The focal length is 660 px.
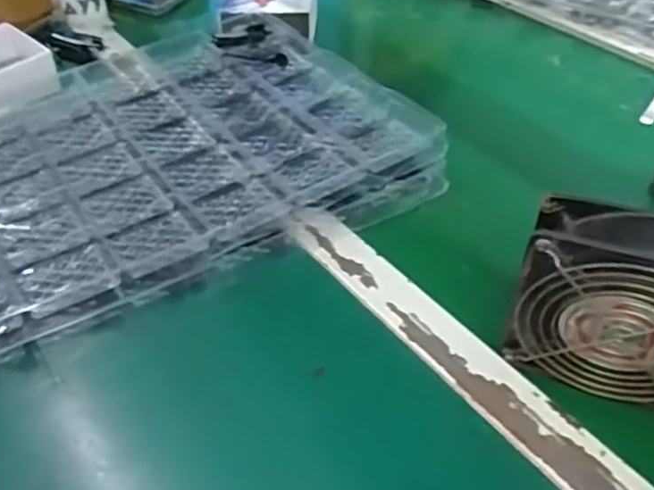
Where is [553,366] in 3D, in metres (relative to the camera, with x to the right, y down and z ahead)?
(0.139, 0.077, 0.431)

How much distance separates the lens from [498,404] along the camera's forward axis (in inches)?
16.34

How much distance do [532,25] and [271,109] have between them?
0.398m

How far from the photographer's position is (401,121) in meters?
0.590

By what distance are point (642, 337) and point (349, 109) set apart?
1.079 feet

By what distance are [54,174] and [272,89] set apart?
224 mm

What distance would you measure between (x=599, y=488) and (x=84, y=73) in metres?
0.574

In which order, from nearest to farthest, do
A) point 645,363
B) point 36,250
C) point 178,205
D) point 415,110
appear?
point 645,363 → point 36,250 → point 178,205 → point 415,110

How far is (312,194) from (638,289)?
0.761 ft

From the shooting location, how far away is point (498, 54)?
2.996 ft

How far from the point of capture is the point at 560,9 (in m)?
0.821

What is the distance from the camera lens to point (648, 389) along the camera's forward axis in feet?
1.353

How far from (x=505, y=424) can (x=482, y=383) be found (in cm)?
3.1

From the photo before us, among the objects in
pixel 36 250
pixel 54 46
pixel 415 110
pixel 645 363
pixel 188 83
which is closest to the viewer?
pixel 645 363

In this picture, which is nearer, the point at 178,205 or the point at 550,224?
the point at 550,224

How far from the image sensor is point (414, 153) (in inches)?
21.99

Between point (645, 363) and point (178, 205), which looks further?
point (178, 205)

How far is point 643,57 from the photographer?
756mm

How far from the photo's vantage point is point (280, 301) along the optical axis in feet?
1.666

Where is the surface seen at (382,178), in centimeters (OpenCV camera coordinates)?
(4.2, -5.1, 54.3)

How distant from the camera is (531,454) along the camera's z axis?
0.391 metres

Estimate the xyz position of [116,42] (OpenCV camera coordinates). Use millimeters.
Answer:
(-253, -241, 787)

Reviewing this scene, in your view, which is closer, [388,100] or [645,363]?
[645,363]
